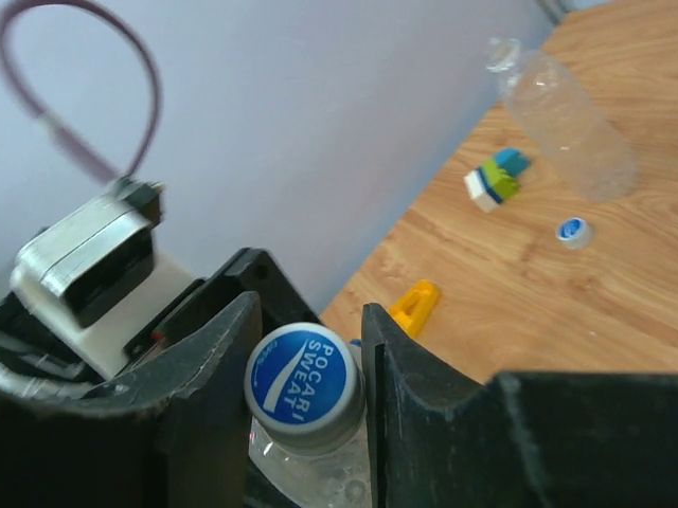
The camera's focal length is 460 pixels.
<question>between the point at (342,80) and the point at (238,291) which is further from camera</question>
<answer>the point at (342,80)</answer>
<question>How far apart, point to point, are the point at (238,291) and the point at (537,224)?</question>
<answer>about 0.434 meters</answer>
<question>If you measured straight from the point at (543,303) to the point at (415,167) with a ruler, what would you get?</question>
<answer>about 0.429 meters</answer>
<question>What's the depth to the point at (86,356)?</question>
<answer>about 0.187 meters</answer>
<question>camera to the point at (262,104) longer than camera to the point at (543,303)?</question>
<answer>yes</answer>
